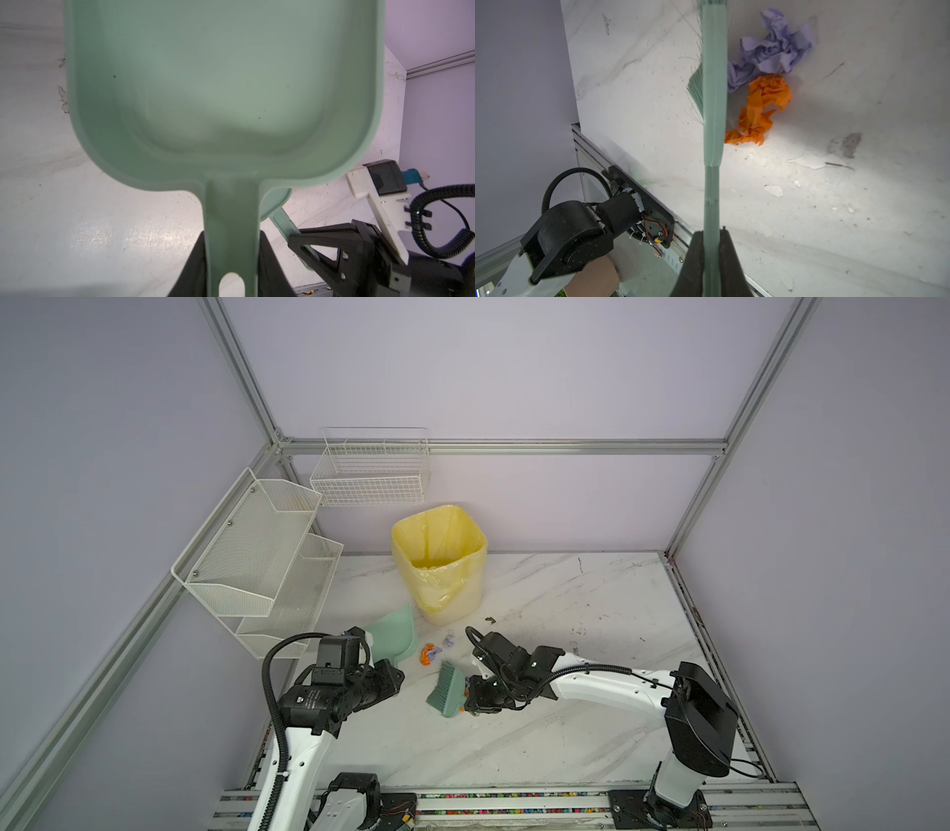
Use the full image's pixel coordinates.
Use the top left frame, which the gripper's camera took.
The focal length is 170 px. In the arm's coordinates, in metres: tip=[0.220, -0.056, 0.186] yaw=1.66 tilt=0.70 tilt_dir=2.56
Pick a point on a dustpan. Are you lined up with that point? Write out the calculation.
Dustpan: at (219, 77)
Spot straight below the gripper: (232, 243)
Offset right in the picture ~ -0.008 m
Offset up in the picture ~ 0.088 m
Picture right, in the arm's axes = (cos(yaw), sin(yaw)) = (cos(1.66), sin(1.66)) = (-0.089, 0.996)
Picture up, in the arm's axes = (-sin(yaw), cos(yaw)) = (-0.996, -0.089)
Move = offset right * picture right + offset up * picture up = -0.008 * (-0.089, 0.996) + 0.088 * (-0.996, -0.089) = (-0.087, -0.016) m
Target = tip + move = (0.220, -0.056) + (-0.087, -0.016) = (0.133, -0.072) m
Distance to move = sqrt((-0.087)**2 + (-0.016)**2) = 0.088 m
Lined up (within 0.02 m)? 0.088 >= 0.02, so no
